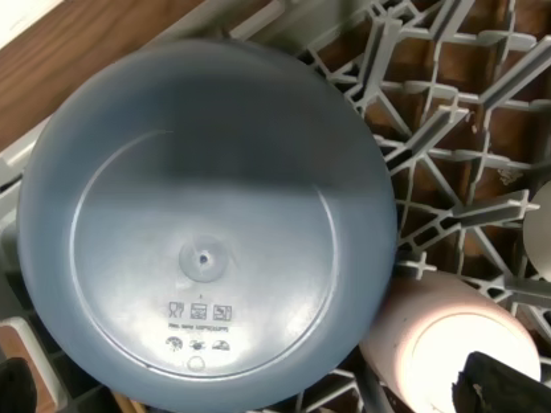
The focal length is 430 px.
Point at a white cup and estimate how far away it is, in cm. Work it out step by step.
Position in the image: (441, 322)
Edges: (401, 397), (493, 302)
Size in pixels = √((493 - 401)² + (397 - 302)²) = 132 px
True size ≈ 5.6 cm
Distance = focal length × true size / size in pixels = 430 × 5.6 / 132 = 18.2 cm
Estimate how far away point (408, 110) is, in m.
0.278
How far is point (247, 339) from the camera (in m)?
0.199
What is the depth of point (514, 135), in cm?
26.9
